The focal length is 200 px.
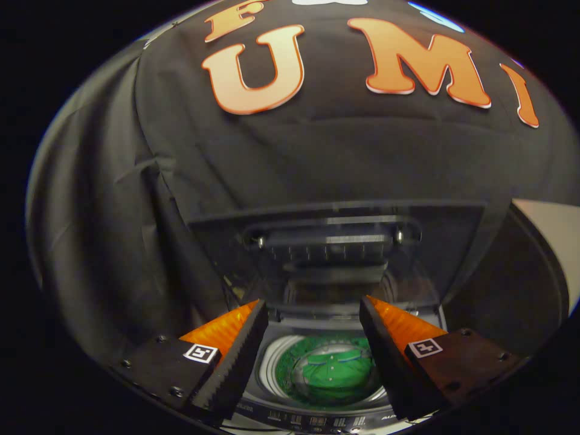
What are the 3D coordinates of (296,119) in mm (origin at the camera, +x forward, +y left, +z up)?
(443, -9, 288)

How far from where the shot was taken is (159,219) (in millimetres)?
552

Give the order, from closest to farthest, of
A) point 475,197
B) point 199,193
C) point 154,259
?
1. point 475,197
2. point 154,259
3. point 199,193

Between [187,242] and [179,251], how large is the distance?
0.052m

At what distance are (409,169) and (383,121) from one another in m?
0.165

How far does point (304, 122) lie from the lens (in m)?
0.443

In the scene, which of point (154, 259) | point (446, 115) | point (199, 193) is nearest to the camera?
point (446, 115)

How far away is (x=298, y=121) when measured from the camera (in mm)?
444

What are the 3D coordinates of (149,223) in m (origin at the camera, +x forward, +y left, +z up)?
(0.510, 0.463, -0.020)

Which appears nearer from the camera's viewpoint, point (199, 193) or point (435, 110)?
point (435, 110)

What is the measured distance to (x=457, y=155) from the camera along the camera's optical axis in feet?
1.152

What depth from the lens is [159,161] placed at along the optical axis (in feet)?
1.737

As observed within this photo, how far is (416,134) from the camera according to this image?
0.367m

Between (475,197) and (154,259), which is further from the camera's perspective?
(154,259)

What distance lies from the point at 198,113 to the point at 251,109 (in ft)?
0.654

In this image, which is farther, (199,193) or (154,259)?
(199,193)

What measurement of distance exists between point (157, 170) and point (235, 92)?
38.0cm

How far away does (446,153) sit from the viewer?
363 millimetres

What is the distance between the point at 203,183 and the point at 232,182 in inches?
4.52

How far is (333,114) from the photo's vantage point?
0.407 m

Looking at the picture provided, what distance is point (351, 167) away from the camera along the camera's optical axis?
48.3 cm

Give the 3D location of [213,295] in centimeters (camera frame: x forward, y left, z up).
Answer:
(73.1, 34.0, -37.7)

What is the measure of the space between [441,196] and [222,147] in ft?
2.272
